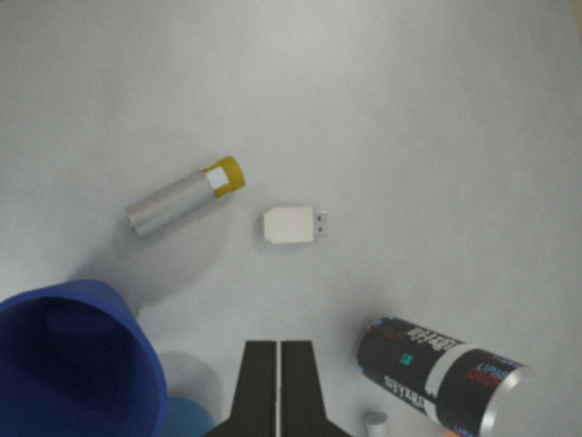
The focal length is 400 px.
Which direction and how far sideways to align the fingertips with the can?
Answer:
Right by 9.5 centimetres
The battery at <185, 197>, left or right of the fingertips, and how much?
Answer:
Left by 5.3 centimetres
Could you say whether the cup at <65, 383> or the battery at <378, 428> is closer to the end effector tips?
Answer:
The cup
How distant is the plug at <291, 225> from the gripper fingertips?
Answer:
15.7 centimetres
